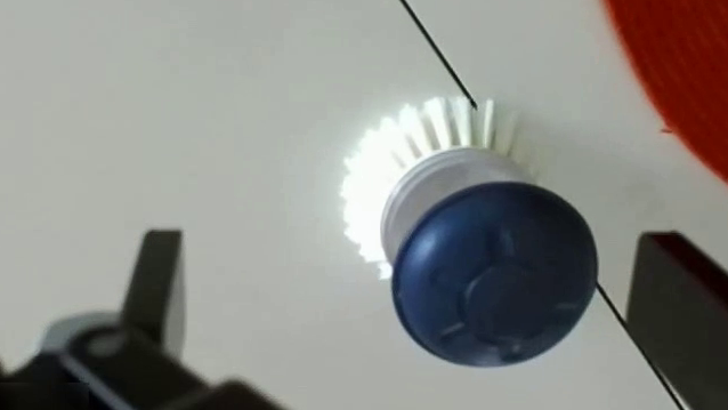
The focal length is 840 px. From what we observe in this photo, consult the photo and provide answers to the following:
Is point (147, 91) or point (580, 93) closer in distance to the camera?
point (147, 91)

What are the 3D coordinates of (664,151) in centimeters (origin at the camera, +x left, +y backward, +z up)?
(-10.4, -30.9, 1.9)

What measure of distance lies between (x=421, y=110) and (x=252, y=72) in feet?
0.195

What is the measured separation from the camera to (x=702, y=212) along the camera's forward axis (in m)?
0.320

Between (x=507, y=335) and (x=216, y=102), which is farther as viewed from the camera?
(x=216, y=102)

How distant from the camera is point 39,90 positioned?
0.270 meters

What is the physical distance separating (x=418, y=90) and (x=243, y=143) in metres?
0.062

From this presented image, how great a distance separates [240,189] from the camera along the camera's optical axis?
0.293m

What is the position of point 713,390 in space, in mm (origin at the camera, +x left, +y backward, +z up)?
(-55, -143, -29)

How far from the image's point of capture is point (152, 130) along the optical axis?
281 mm

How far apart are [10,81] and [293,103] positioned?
0.315 feet

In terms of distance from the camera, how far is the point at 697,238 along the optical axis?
1.060ft

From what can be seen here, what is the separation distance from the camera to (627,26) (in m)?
0.286

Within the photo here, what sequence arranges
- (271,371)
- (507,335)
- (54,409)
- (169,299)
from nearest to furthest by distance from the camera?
(54,409) < (169,299) < (507,335) < (271,371)

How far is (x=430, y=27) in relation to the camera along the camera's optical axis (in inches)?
11.05

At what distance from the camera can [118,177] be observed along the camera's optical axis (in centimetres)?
28.5

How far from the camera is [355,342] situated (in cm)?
32.2

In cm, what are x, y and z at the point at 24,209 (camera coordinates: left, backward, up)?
(12.0, -28.5, -0.2)

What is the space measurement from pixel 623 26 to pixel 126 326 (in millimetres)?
220

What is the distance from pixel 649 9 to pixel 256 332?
0.177 meters

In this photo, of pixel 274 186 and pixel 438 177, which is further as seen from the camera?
pixel 274 186

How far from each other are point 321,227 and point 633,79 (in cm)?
11.8

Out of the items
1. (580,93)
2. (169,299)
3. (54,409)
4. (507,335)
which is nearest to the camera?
(54,409)
